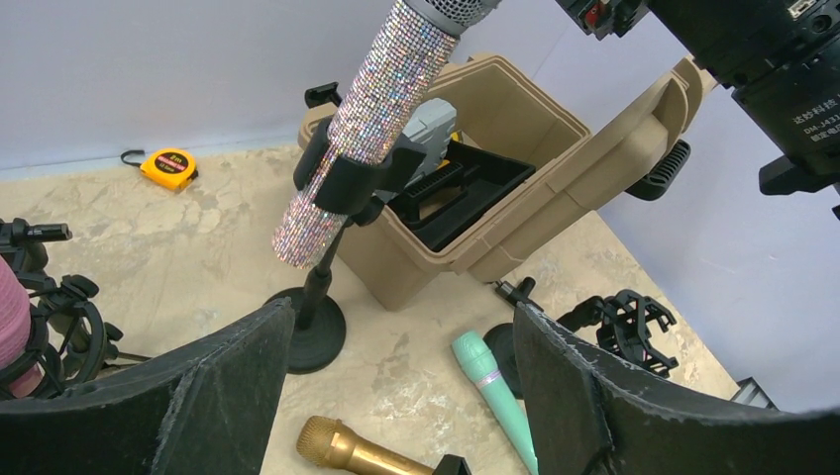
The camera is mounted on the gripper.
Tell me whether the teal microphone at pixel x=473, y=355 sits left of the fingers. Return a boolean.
false
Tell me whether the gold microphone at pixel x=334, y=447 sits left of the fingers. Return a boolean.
true
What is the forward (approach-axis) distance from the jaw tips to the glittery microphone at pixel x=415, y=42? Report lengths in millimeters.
approx. 148 mm
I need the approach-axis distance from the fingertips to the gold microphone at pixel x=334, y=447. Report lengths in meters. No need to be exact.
approx. 0.05 m
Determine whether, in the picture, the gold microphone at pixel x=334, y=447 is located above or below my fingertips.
below
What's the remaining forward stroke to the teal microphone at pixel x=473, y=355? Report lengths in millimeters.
approx. 176 mm
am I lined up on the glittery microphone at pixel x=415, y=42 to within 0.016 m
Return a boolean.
false
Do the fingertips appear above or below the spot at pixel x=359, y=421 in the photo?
above
